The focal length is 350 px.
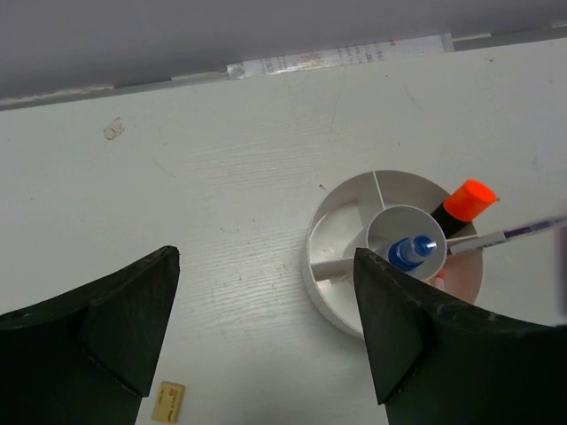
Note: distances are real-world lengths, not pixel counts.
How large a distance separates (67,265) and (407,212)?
352 mm

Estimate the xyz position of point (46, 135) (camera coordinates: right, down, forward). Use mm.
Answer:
(-286, -99, 427)

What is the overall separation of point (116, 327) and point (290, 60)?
460 millimetres

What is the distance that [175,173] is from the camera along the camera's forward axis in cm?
41.2

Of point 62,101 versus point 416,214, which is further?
point 62,101

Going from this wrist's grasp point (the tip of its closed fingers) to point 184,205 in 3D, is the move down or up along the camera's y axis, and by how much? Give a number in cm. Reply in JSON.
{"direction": "up", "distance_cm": 2.8}

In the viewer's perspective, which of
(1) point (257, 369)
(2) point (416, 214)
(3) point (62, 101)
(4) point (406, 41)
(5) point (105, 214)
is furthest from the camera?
(4) point (406, 41)

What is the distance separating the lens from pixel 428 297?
0.293 feet

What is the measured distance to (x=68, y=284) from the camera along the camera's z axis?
370 millimetres

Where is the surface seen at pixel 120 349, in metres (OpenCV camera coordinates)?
(-0.043, 0.037, 0.096)

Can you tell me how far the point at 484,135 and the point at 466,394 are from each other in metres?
0.453

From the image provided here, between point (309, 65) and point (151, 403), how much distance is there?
0.445 meters

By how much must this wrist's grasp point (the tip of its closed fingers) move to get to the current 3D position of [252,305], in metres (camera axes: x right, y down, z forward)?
(-0.020, 0.077, 0.216)

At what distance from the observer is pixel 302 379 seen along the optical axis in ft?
1.124

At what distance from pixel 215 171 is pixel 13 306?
0.258 metres

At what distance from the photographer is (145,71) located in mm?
465

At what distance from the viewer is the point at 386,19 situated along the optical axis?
0.453m

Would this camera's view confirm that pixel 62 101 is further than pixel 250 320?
Yes

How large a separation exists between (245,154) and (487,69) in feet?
1.143

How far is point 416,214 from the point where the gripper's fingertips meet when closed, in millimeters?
173

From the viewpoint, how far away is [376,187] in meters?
0.310

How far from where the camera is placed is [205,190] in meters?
0.406

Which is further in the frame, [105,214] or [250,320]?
[105,214]

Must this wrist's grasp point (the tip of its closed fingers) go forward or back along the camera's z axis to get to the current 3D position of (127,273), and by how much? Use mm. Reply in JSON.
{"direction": "back", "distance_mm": 41}

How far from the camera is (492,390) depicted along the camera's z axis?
0.187ft

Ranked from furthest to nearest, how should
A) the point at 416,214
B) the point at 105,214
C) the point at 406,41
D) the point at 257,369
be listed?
the point at 406,41 > the point at 105,214 > the point at 257,369 > the point at 416,214

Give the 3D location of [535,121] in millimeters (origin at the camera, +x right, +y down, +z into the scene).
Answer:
(331, -120, 439)
